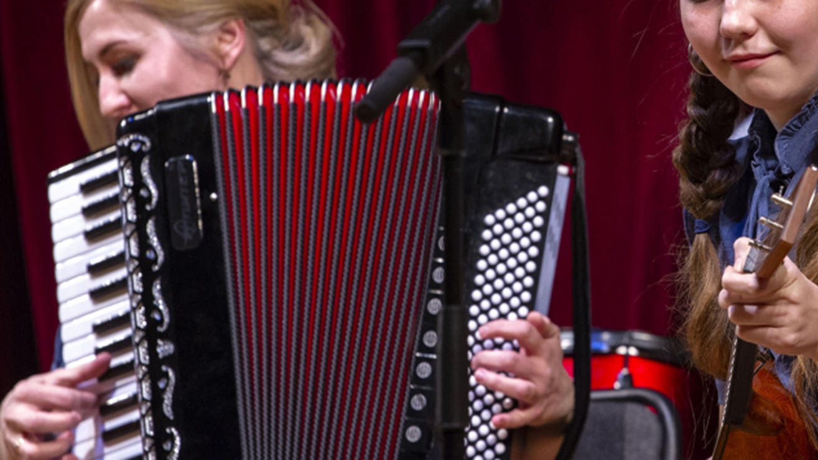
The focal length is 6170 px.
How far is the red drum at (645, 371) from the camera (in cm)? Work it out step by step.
Edges: (562, 328), (702, 457)
Physical span ≈ 16.0 cm
Apparent span = √((702 − 562)² + (457 − 328)²) = 190 px
Distance from the camera = focal length × physical span / apparent span = 6170 × 16.0 / 190 = 519.6 cm
